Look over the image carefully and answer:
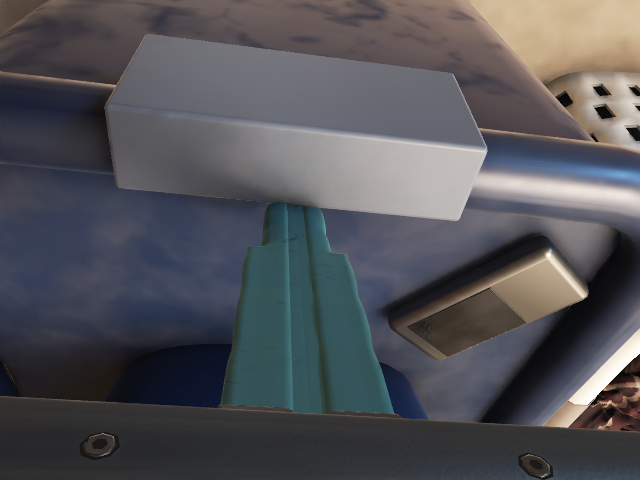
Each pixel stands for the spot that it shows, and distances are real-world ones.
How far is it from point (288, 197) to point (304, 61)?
2.36 inches

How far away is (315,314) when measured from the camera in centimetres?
12.6

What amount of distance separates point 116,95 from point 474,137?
0.404 feet

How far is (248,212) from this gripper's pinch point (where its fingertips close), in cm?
4.3

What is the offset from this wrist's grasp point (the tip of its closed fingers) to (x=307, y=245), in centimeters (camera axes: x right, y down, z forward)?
(0.7, 0.5, -4.2)

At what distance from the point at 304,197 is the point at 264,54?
6.4 centimetres

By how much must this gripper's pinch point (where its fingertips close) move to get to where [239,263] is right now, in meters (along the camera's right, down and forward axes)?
(-0.030, 0.015, 0.061)

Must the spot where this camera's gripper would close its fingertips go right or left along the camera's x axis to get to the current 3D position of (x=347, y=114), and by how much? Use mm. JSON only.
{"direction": "right", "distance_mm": 21}

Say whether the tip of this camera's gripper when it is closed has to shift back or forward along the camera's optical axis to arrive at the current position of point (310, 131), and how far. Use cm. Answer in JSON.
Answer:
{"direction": "back", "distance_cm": 3.0}

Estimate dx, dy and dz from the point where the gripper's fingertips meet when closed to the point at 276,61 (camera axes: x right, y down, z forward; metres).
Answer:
(-0.006, -0.068, 0.003)

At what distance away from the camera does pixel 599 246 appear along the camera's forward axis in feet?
0.861

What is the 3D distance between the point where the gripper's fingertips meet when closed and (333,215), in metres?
0.042

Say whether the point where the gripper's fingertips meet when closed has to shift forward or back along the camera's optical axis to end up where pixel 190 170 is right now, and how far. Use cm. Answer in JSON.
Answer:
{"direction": "back", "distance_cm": 2.1}

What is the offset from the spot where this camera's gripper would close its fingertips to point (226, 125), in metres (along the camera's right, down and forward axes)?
(-0.020, -0.035, -0.032)

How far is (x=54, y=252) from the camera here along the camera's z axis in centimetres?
26.1

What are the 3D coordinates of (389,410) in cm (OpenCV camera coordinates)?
(1.3, 3.1, 9.8)

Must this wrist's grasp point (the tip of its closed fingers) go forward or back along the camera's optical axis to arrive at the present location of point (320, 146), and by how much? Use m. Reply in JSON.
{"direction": "back", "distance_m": 0.026}

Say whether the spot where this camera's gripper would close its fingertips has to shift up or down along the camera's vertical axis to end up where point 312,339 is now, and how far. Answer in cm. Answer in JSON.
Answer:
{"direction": "down", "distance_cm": 2.5}

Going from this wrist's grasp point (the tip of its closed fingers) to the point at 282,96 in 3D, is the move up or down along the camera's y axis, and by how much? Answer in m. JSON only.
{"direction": "up", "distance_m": 0.049}

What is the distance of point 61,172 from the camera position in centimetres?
22.6
